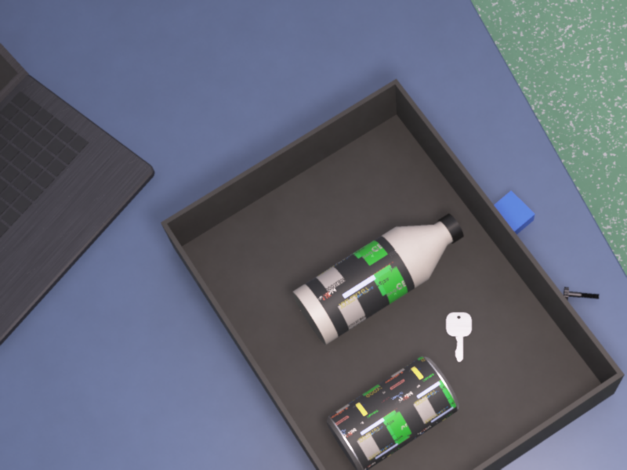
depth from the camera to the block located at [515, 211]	1.4 m
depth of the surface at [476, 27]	1.5 m
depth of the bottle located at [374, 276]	1.3 m
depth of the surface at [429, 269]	1.3 m
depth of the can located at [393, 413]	1.2 m
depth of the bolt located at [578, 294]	1.3 m
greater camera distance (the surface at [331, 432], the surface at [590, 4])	The surface at [590, 4]
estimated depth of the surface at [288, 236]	1.4 m
